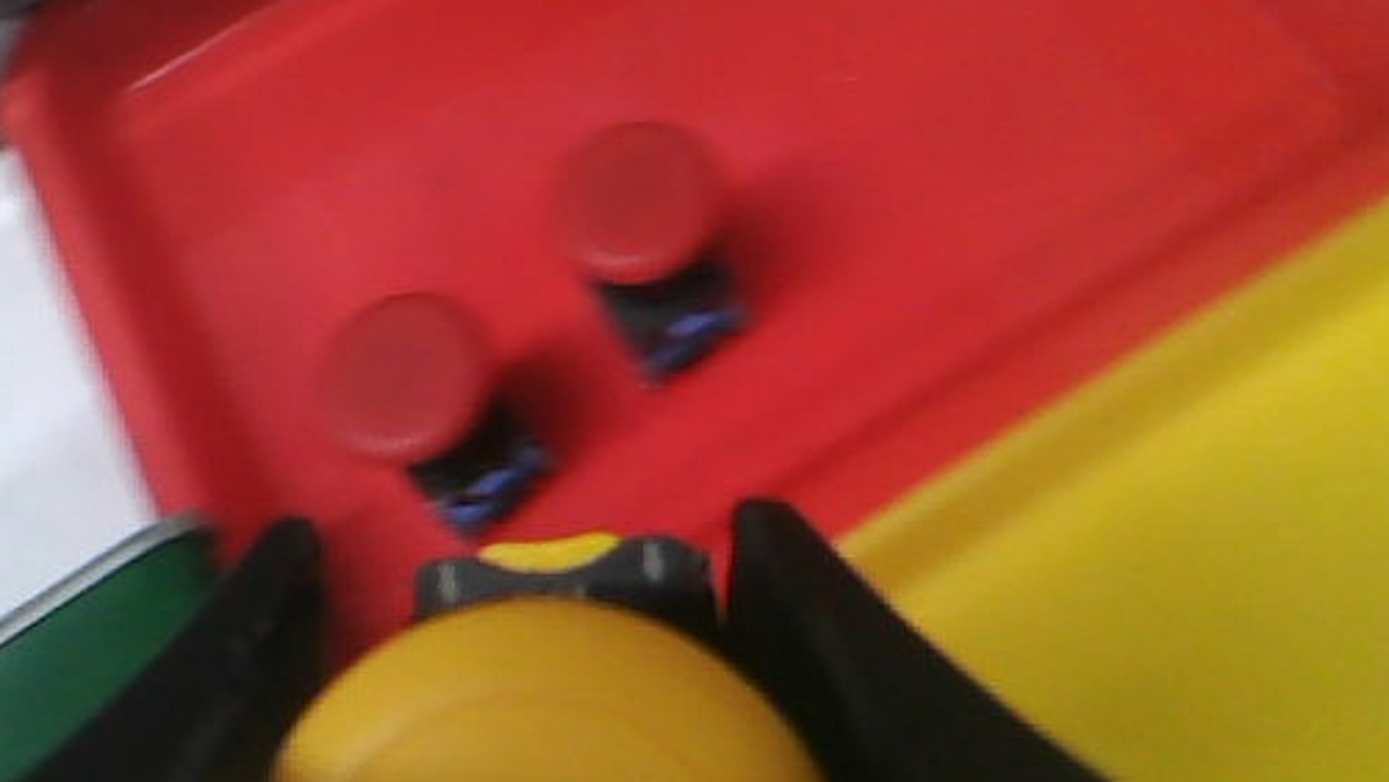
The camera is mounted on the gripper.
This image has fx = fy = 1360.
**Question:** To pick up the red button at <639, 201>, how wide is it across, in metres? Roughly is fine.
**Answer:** Maybe 0.04 m.

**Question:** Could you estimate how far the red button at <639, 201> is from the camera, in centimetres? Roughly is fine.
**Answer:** 29 cm, roughly.

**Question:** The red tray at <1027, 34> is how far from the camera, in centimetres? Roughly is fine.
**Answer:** The camera is 38 cm from the red tray at <1027, 34>.

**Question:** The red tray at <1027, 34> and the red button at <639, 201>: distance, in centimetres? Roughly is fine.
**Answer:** ~15 cm

